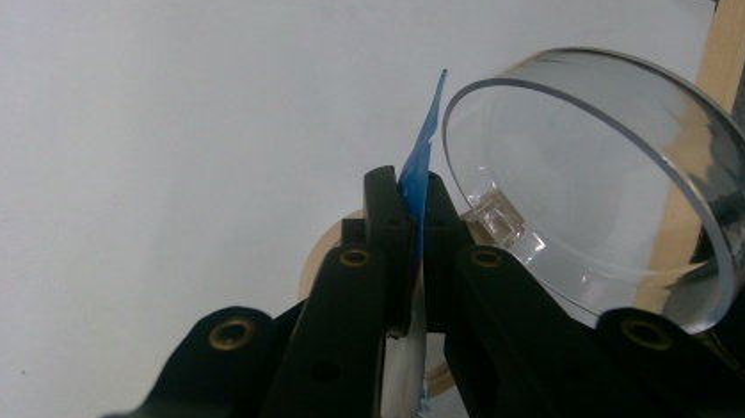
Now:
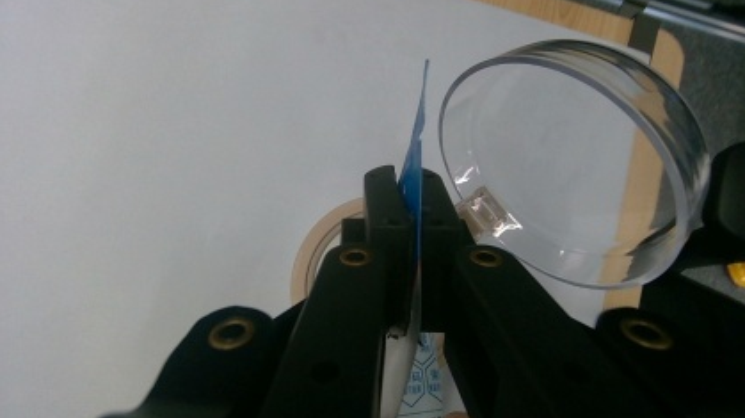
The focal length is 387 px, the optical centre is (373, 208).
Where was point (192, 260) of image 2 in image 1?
[218, 258]
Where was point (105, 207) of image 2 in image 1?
[133, 209]
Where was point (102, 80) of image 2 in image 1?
[117, 81]
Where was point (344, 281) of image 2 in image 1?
on the gripper
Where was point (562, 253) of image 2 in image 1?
[587, 277]
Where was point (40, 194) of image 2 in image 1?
[74, 199]
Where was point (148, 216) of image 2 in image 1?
[173, 216]
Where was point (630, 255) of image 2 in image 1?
[668, 288]
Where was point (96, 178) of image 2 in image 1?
[122, 181]
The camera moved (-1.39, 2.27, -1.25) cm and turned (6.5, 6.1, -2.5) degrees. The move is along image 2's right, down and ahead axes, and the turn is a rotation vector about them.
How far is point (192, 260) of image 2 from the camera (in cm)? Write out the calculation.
In image 1: (218, 258)
Lens distortion: small
With the camera's turn undone = (218, 258) rotated by (-6.5, -6.1, 2.5) degrees = (161, 299)
Shift in y = 299 - 260 = 39 px
Pixels from centre = 299 - 208 = 91 px
Depth = (focal length · move down - pixels from centre · move ahead) / shift = (387 · 2.27 - 91 · (-1.25)) / 39 = (878.49 - (-113.75)) / 39 = 992.24 / 39 = 25.4 cm
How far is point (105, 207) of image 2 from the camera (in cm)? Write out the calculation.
In image 1: (133, 209)
Lens distortion: small
With the camera's turn undone = (133, 209) rotated by (-6.5, -6.1, 2.5) degrees = (69, 243)
Shift in x = 69 - 105 = -36 px
Pixels from centre = 69 - 373 = -304 px
Depth = (focal length · move right - pixels from centre · move ahead) / shift = (387 · (-1.39) - (-304) · (-1.25)) / (-36) = (-537.93 - 380) / (-36) = -917.93 / (-36) = 25.5 cm
